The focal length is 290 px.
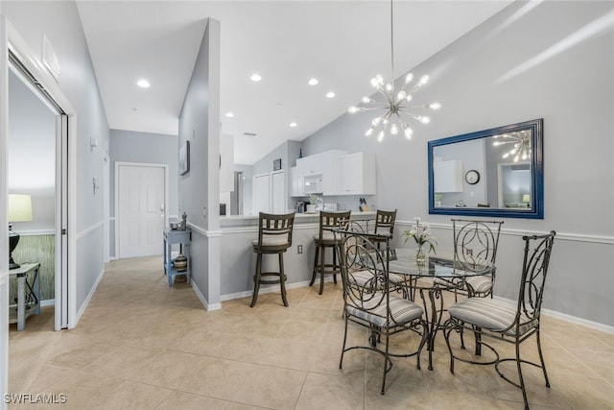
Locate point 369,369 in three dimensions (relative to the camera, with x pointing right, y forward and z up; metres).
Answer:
(0.44, 2.04, -1.15)

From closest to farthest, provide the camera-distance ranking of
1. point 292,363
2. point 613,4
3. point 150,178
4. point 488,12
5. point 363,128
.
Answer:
point 292,363, point 613,4, point 488,12, point 363,128, point 150,178

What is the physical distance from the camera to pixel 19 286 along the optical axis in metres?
2.65

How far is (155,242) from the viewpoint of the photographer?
6.42 metres

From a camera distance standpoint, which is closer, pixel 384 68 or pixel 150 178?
pixel 384 68

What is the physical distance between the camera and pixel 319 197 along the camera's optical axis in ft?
21.8

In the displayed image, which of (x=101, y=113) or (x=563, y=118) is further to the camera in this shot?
(x=101, y=113)

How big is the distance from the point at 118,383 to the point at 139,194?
5195 millimetres

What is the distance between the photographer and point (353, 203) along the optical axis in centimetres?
577

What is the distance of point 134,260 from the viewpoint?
5.86 m

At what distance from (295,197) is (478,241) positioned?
14.8ft

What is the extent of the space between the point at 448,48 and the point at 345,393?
4.29 meters

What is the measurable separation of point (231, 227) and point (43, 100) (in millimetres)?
1972

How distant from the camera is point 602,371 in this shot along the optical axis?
2041 mm

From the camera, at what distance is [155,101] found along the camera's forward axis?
4922 millimetres

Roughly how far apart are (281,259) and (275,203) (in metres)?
4.79

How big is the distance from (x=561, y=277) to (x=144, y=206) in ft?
23.1

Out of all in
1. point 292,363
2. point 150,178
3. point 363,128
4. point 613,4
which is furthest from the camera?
point 150,178

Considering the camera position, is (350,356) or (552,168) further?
(552,168)

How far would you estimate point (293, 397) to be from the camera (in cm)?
176

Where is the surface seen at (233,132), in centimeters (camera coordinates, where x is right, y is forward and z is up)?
(-168, 667, 167)

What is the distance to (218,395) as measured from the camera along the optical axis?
1780mm

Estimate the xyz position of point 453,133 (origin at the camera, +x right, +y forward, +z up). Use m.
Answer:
(1.98, 3.94, 0.96)
